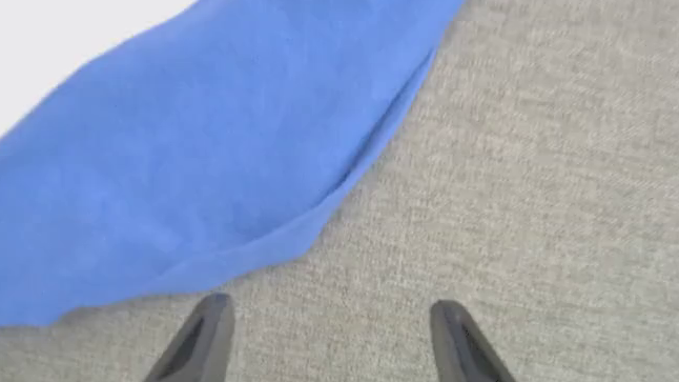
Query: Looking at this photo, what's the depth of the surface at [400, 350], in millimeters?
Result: around 126 millimeters
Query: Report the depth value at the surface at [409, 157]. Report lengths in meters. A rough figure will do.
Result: around 0.14 meters
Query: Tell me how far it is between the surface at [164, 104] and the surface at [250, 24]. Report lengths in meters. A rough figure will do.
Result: around 0.03 meters
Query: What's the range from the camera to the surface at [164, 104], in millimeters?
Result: around 139 millimeters
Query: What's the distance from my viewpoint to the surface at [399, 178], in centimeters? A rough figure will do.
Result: around 14 centimeters
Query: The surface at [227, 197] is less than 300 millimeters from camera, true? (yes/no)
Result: yes
